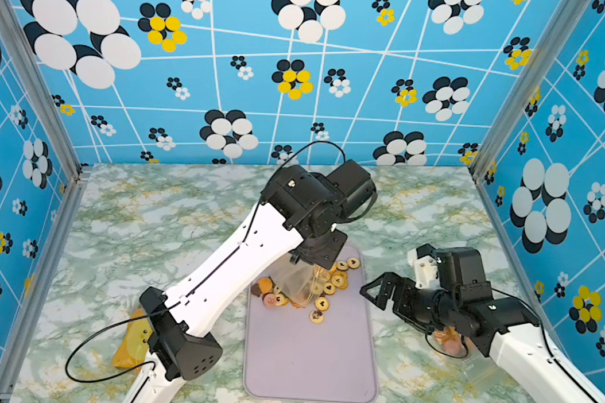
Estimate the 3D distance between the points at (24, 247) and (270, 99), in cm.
71.5
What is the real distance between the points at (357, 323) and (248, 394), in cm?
28.0
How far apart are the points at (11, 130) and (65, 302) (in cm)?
41.7
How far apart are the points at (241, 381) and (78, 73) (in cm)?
80.6
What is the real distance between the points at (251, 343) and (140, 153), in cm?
65.2
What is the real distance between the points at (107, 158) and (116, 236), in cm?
28.1
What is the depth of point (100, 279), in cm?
100.7
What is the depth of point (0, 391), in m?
0.883
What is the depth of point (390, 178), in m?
1.216
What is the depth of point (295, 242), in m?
0.516
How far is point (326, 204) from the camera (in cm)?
50.3
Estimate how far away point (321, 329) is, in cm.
92.1
